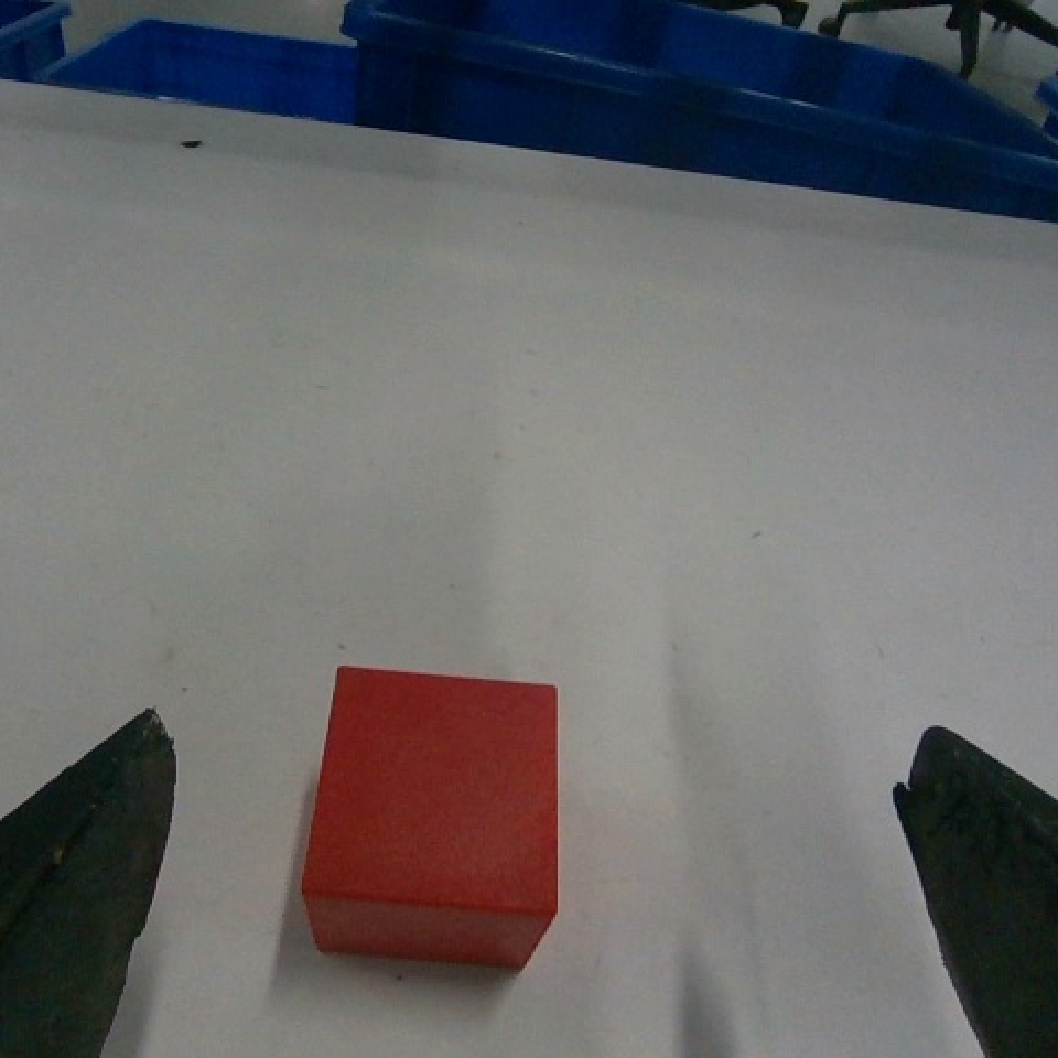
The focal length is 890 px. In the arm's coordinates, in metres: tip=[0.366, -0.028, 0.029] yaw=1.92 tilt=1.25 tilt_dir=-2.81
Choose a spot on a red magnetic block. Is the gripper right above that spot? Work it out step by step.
Red magnetic block: pixel (430, 854)
Where the gripper would land: (519, 839)
Error right in the picture ≈ -0.011 m
Error up in the picture ≈ -0.002 m
Picture right, in the arm's axes = (cos(yaw), sin(yaw)) = (cos(1.92), sin(1.92)) = (-0.342, 0.940)
Picture up, in the arm's axes = (-sin(yaw), cos(yaw)) = (-0.940, -0.342)
Move = error right × picture right + error up × picture up = -0.011 × (-0.342, 0.940) + (-0.002) × (-0.940, -0.342) = (0.006, -0.010) m
Goal = tip + move = (0.366, -0.028) + (0.006, -0.010) = (0.372, -0.038) m
Distance to move = √(0.006² + (-0.010)²) = 0.012 m
Lined up (within 0.02 m)? 0.012 < 0.02, so yes
